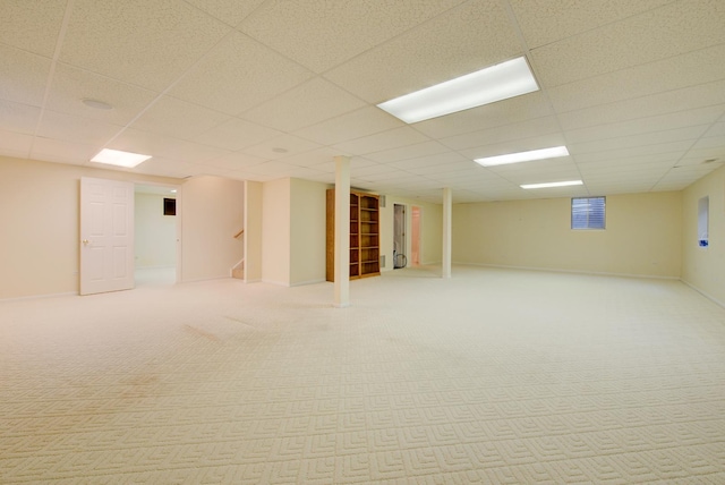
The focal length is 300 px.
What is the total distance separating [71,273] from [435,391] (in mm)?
6937

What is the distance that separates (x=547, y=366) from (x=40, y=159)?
319 inches

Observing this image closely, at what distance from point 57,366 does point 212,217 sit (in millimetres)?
5593

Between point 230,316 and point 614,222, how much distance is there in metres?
10.5

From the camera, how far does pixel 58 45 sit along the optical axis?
1954mm

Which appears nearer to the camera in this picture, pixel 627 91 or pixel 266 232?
pixel 627 91

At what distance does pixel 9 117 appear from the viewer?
10.5 ft

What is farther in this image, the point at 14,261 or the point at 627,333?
the point at 14,261

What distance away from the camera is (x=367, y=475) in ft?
4.84

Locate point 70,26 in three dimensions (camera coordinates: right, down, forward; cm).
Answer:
(-174, -129, 178)

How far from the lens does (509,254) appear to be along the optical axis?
1064 cm

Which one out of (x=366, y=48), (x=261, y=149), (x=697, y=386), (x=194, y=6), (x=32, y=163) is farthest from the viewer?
(x=32, y=163)

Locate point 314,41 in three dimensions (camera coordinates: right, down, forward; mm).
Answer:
(-306, -1280, 1892)

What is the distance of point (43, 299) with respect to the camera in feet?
17.0

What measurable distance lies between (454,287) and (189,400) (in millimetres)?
5677

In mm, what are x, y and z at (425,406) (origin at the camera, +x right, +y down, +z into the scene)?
(438, 1141, 2072)

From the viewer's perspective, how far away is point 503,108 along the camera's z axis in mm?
2887

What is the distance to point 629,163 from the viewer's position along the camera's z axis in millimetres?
5039

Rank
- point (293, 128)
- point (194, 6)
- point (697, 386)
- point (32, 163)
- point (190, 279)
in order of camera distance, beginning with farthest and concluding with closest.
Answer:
point (190, 279) > point (32, 163) > point (293, 128) > point (697, 386) > point (194, 6)

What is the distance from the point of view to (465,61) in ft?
6.90

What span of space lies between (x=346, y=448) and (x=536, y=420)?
1.23 metres

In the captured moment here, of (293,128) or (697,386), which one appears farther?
(293,128)

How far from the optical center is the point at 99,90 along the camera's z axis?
257 centimetres
